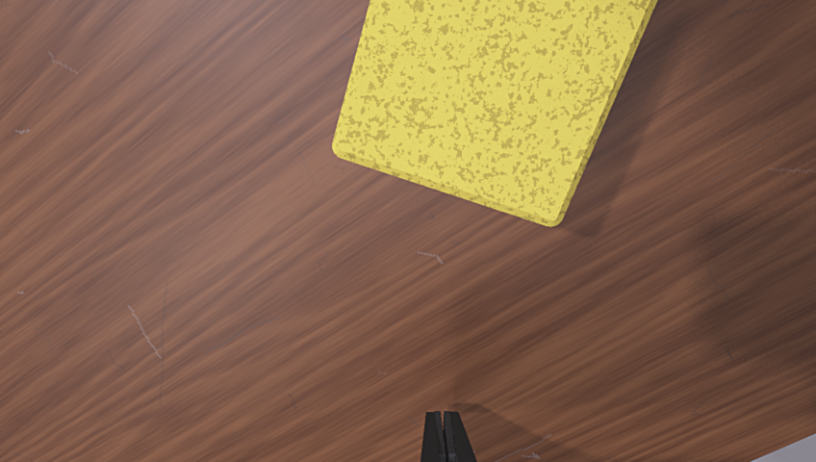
Figure out the distance from the fingertips to the sponge.
Approximately 104 millimeters.
Sighting down the gripper, is the point at <351, 196> within 34 millimeters of that line?
no
What is the depth gap between the gripper fingertips and the point at <706, 320>, along the approach direction only?
5 millimeters in the pointing direction.
to get to the point at <613, 258>, which way does the gripper go and how far on each axis
The point at <613, 258> is 52 millimeters to the right, 54 millimeters up and 8 millimeters forward.
how much further does the gripper need to advance to be level with the point at <351, 196>
Close to 15 millimeters.
By how much, and which way, is the point at <706, 320> off to the side of the gripper?
It comes to 82 millimeters to the right.
